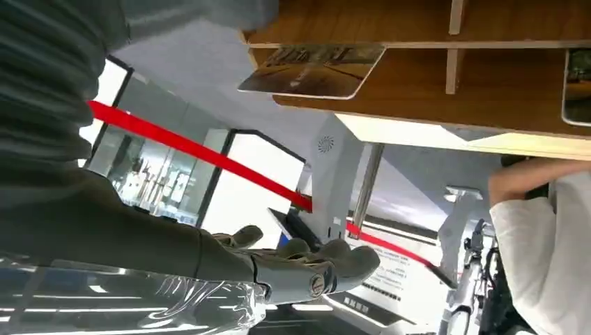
the surface at <429, 162> compared to the surface at <164, 197>, nearer - the surface at <429, 162>
Euclidean the surface at <429, 162>–the surface at <151, 176> - 2.97 m
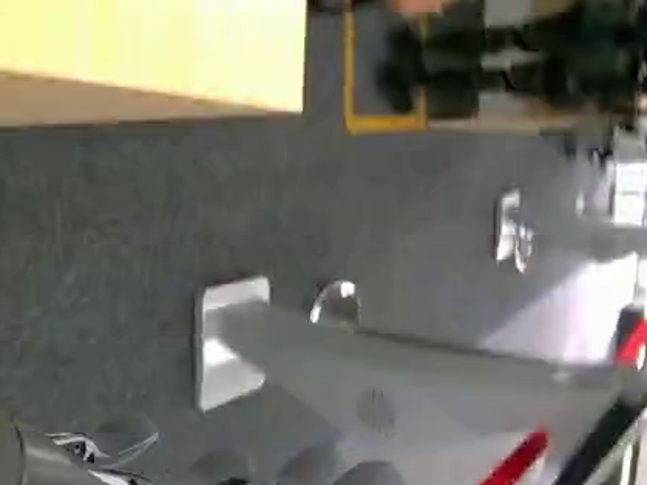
the surface at <76, 300> compared to the surface at <423, 142>, nearer - the surface at <76, 300>
Euclidean the surface at <64, 260>–the surface at <430, 149> - 1.96 m
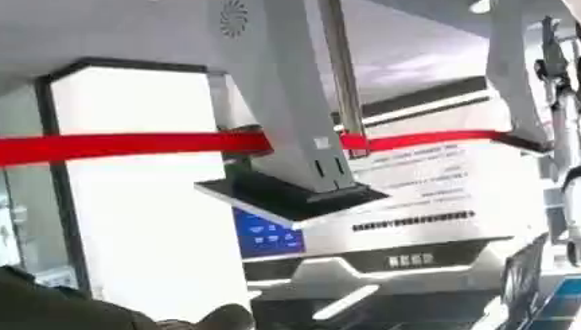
the surface at <580, 134> compared to the surface at <190, 261>, nearer - the surface at <580, 134>
Euclidean the surface at <153, 236>–the surface at <190, 261> - 0.32 m
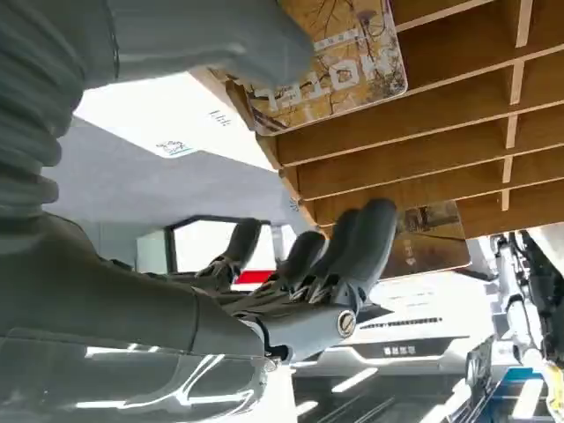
the surface at <414, 151> compared to the surface at <149, 89>, nearer - the surface at <414, 151>
Euclidean the surface at <166, 242>–the surface at <414, 151> - 3.79 m
